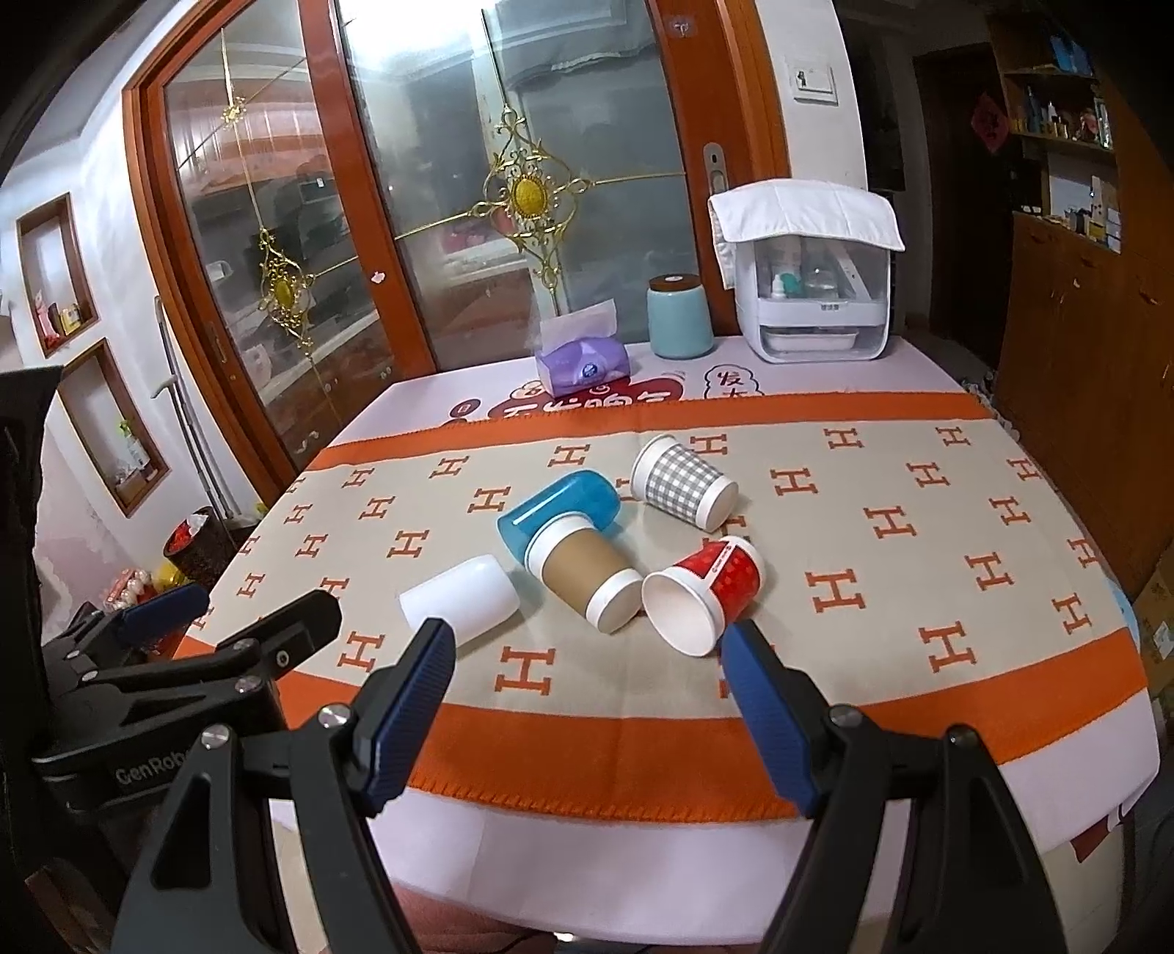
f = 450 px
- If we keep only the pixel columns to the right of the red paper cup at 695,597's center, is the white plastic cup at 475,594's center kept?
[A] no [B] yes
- [A]
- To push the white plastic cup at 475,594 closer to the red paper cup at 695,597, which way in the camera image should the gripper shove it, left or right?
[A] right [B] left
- [A]
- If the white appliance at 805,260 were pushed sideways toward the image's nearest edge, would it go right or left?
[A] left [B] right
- [B]
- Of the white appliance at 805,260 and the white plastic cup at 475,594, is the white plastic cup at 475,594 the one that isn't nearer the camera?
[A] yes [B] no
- [B]
